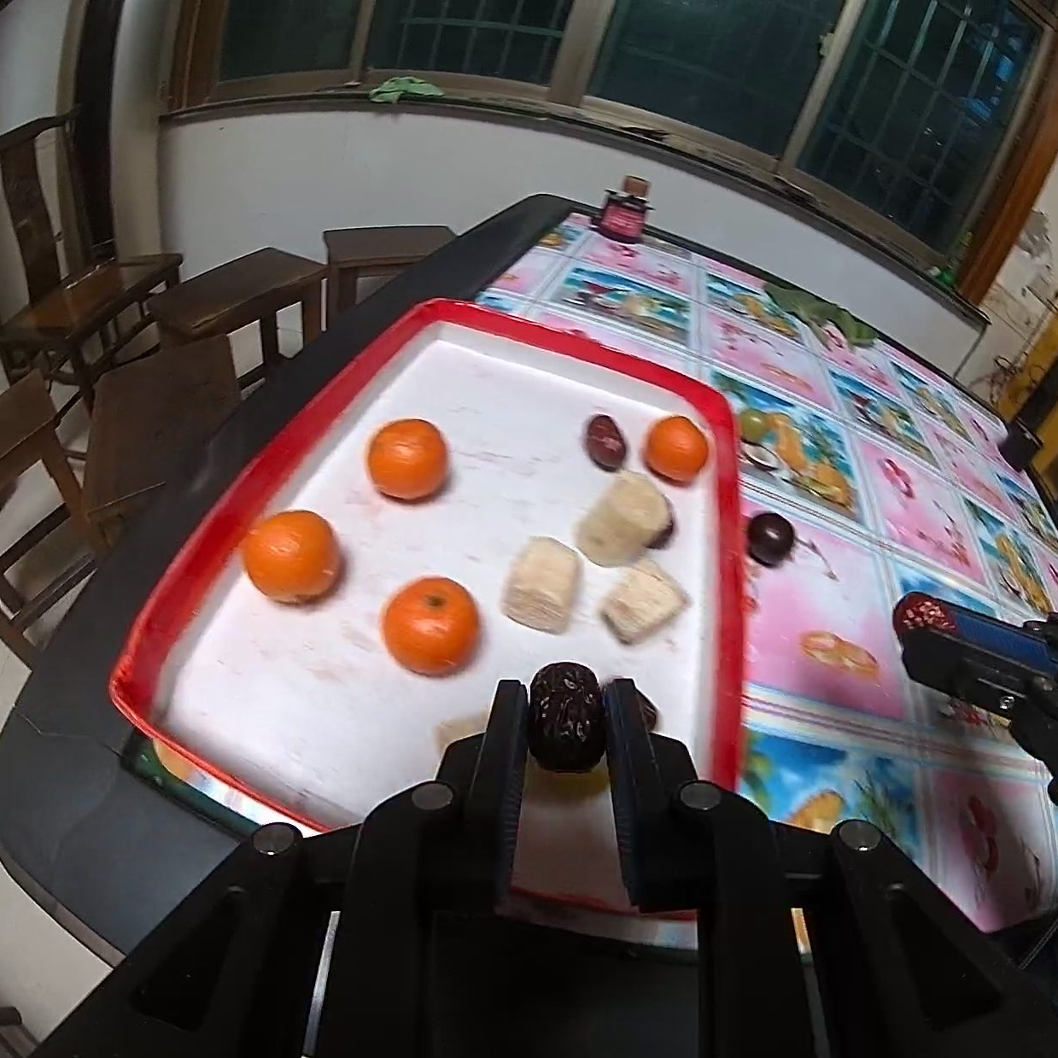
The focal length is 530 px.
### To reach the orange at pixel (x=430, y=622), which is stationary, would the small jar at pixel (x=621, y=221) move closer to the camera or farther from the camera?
closer

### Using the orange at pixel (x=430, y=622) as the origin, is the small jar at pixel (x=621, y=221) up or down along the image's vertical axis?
up

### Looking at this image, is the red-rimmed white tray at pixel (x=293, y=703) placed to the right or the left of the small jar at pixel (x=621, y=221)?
left

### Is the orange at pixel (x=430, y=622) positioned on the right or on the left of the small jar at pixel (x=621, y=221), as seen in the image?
left

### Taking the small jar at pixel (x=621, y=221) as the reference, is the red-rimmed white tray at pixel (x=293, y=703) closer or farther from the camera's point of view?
closer

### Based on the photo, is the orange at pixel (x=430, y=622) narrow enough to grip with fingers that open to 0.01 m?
no

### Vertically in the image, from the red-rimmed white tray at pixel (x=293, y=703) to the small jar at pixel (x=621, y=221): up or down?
up

